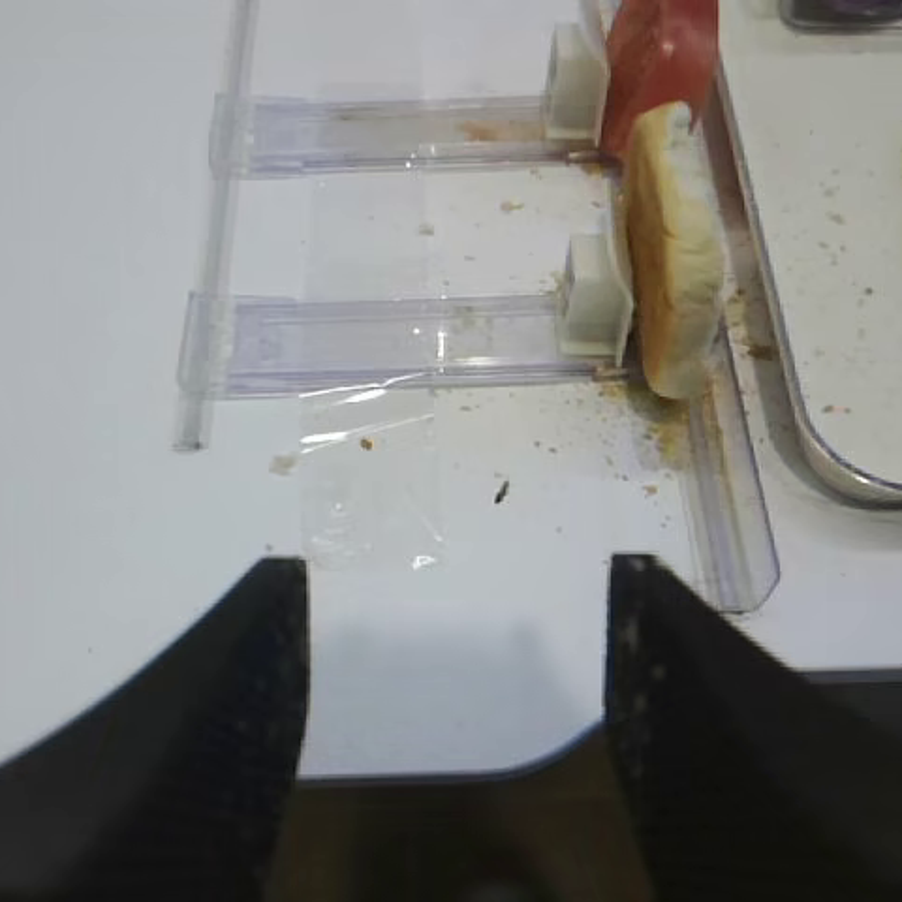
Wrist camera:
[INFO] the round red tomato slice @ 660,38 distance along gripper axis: 0.229 meters.
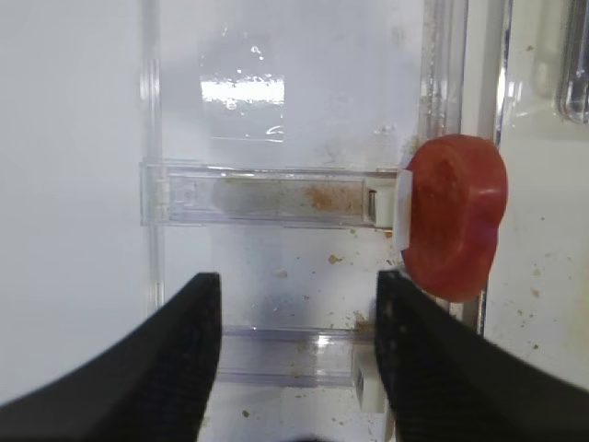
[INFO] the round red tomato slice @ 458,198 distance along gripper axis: 0.089 meters.
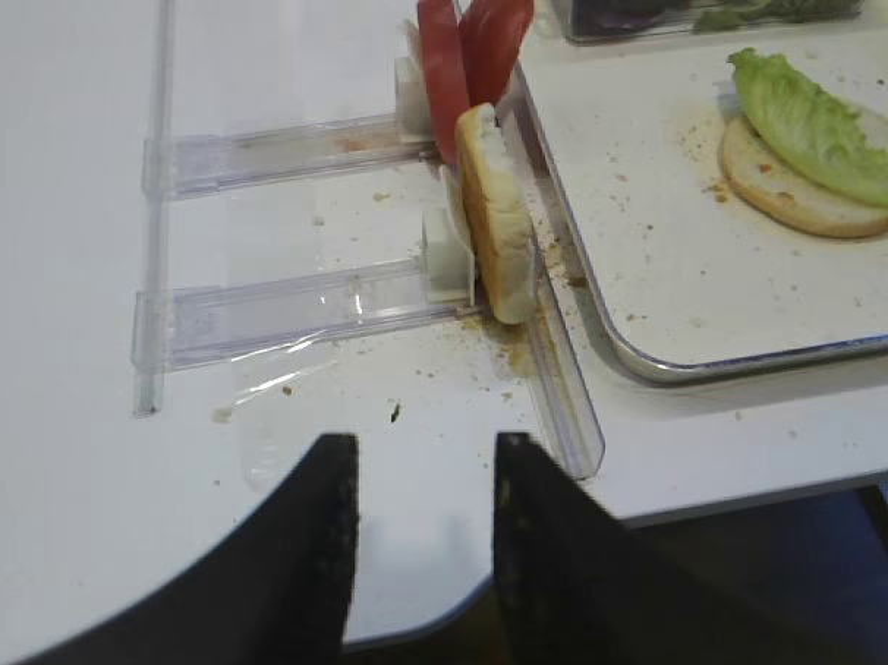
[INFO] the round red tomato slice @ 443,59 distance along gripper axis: 0.235 meters.
